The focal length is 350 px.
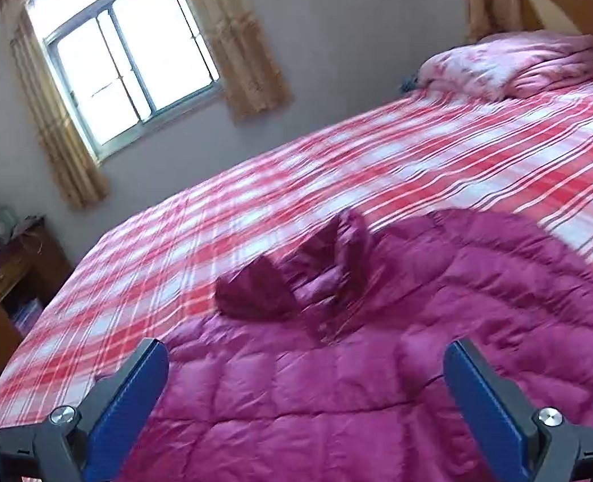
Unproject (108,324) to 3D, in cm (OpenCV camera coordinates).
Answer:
(-36.6, 16.1, 60.3)

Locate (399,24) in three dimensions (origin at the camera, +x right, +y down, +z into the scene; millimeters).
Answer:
(676, -1444, 1950)

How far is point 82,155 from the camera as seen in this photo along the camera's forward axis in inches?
77.96

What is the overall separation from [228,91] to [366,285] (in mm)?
1930

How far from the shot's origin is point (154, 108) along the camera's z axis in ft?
6.88

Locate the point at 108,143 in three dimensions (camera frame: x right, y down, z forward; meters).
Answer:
(-1.307, -0.676, 2.133)

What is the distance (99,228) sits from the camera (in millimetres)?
2230

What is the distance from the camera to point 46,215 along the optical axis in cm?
212.0

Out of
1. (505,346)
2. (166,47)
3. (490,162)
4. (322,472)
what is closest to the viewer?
(322,472)

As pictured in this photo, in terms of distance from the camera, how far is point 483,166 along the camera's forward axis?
1.801ft

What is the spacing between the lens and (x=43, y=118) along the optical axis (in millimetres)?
1807

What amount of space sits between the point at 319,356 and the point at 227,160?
206.0 cm

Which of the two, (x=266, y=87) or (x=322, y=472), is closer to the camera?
(x=322, y=472)

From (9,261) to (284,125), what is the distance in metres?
1.97

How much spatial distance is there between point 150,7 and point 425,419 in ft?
8.40

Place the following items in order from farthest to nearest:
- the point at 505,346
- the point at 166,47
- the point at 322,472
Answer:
the point at 166,47 → the point at 505,346 → the point at 322,472

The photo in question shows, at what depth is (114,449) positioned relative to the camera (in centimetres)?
7.4

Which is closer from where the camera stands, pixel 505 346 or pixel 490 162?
pixel 505 346

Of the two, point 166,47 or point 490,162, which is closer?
point 490,162

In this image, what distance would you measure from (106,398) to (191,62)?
2.38 m

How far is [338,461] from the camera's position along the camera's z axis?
193 millimetres

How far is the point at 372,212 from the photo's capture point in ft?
1.85

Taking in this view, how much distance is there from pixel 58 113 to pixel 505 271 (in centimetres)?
251.5
